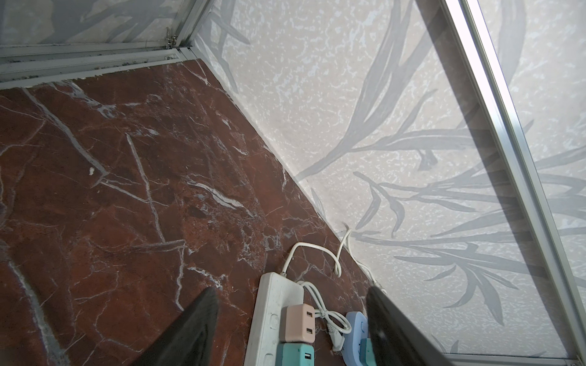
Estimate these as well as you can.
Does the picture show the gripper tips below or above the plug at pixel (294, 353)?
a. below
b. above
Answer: b.
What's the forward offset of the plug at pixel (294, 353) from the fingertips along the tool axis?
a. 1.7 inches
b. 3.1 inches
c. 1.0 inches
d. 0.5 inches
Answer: b.
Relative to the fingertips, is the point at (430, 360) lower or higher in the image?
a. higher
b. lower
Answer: b.
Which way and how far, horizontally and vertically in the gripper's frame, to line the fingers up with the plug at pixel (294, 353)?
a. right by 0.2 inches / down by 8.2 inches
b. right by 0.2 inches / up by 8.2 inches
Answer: a.
